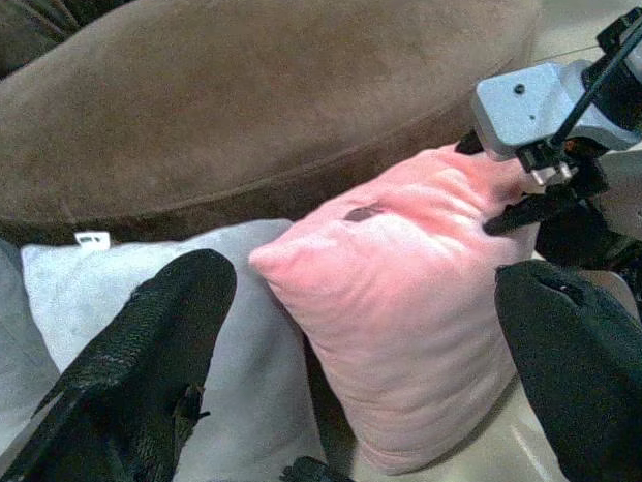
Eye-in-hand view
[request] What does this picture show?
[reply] A robot gripper is holding a corner of a pink pillow, next to light grey pillows and a brown cushioned piece of furniture.
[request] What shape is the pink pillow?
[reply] Roughly square with pointed corners
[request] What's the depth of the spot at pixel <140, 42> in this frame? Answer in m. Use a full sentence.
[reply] Along the camera's viewing axis, the spot at pixel <140, 42> is 0.437 m out.
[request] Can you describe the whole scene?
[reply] A soft pink pillow lies in the middle, with a robotic gripper at its upper right corner and light grey pillows to its left. Behind them is a large, rounded brown piece of upholstery. Dark gripper fingers come in from the left and right edges, and a pale, shiny floor is visible in places.
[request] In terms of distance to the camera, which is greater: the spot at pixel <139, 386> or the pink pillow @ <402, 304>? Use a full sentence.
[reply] Of the spot at pixel <139, 386> and the pink pillow @ <402, 304>, the one farther from the camera is the pink pillow @ <402, 304>.
